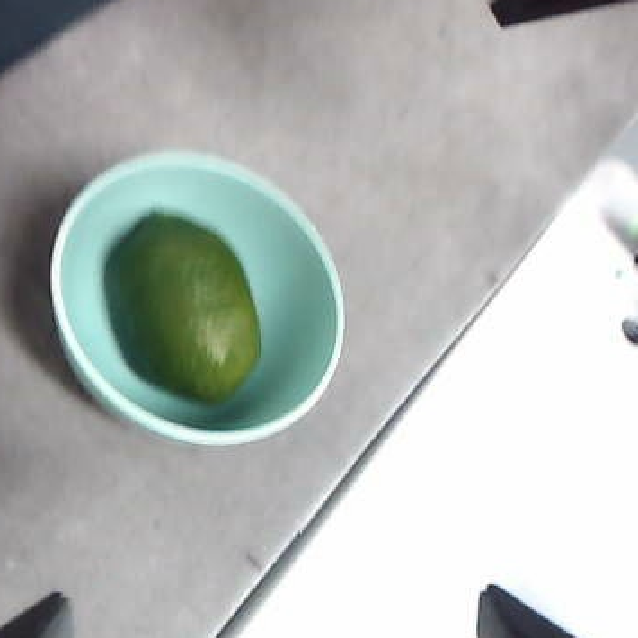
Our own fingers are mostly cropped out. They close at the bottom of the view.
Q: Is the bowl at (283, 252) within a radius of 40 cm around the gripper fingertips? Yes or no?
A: Yes
